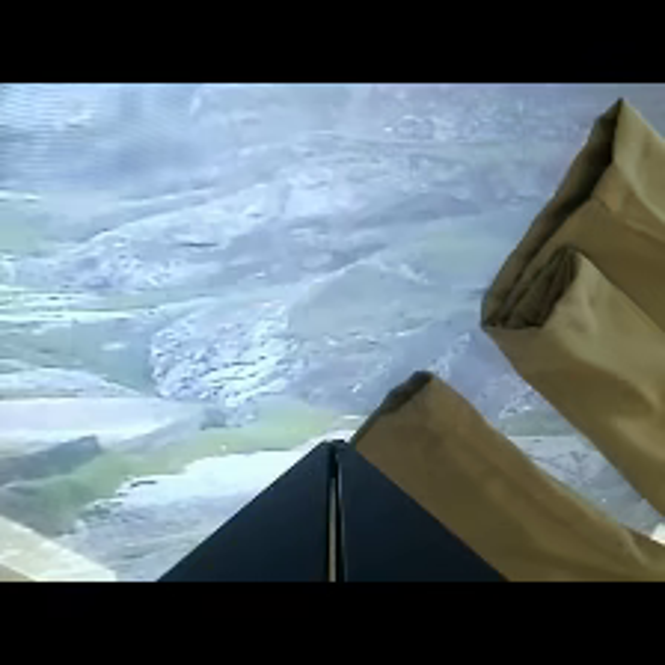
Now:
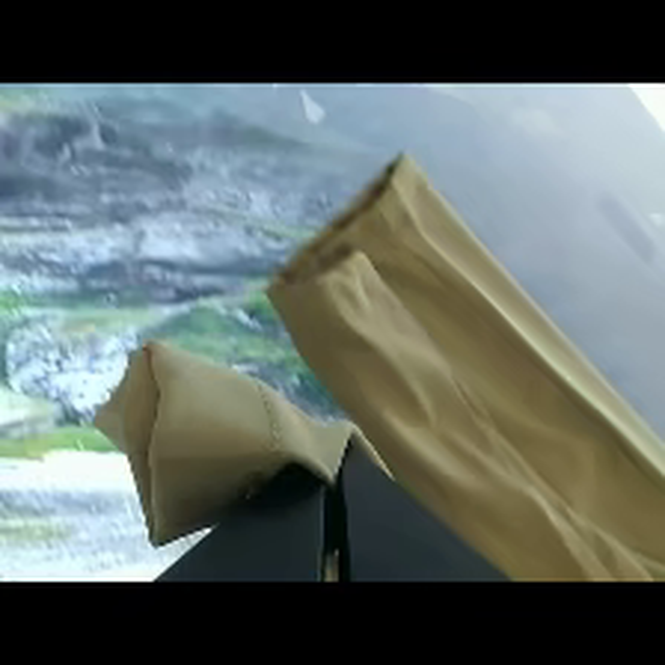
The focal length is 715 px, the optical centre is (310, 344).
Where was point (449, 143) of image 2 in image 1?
out of view
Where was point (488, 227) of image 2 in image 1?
out of view
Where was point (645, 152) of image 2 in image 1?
out of view
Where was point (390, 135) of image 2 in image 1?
out of view
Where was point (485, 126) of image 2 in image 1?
out of view
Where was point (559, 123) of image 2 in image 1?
out of view
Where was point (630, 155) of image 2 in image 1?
out of view
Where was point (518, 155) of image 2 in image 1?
out of view
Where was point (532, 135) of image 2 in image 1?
out of view
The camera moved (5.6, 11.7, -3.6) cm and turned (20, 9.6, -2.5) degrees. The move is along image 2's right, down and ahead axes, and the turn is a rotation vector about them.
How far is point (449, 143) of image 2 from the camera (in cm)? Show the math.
Same point in image 1: out of view, so can't triangulate
Depth by eye ~ 50.3 cm
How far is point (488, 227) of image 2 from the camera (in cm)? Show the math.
Same point in image 1: out of view, so can't triangulate
Depth by eye ~ 50.1 cm
